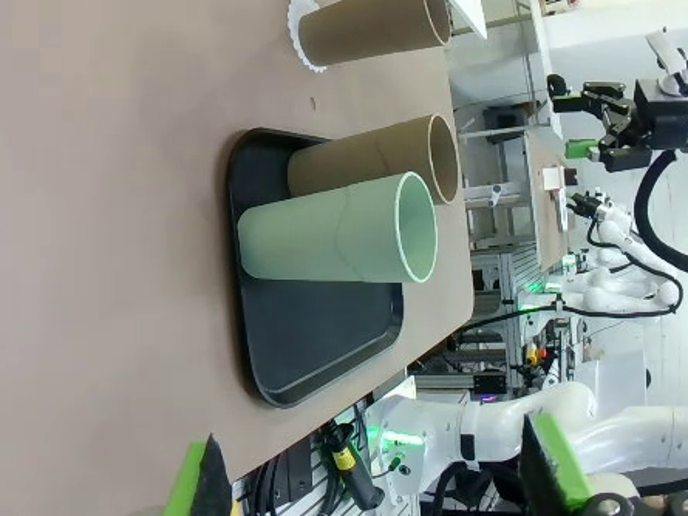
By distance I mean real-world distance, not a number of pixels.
Determine the distance from pixel (47, 8) to pixel (322, 145).

The 3D distance between pixel (47, 8) and pixel (322, 145) comes to 29.9 cm.

Determine the distance from pixel (211, 430) to pixel (136, 308).

The 3D distance between pixel (211, 430) and pixel (136, 308) comes to 12.6 cm.

Determine the distance from pixel (524, 283) to pixel (282, 370).

The 3D distance between pixel (524, 283) and pixel (282, 370) comes to 230.4 cm.

What depth would a depth sensor at the camera report for pixel (211, 430)?

The estimated depth of pixel (211, 430) from the camera is 44.0 cm.

What is the depth value of pixel (282, 370)?

Pixel (282, 370) is at a depth of 53.1 cm.

What's the camera's distance to pixel (136, 308)?

The depth of pixel (136, 308) is 38.3 cm.

Give me the depth of pixel (322, 145).

The camera is separated from pixel (322, 145) by 54.7 cm.

